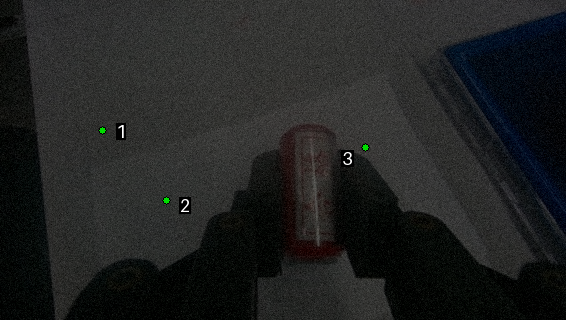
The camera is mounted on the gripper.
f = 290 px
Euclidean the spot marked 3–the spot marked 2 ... 9.7 cm
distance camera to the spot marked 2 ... 13.2 cm
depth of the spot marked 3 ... 14.1 cm
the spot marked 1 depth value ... 14.4 cm
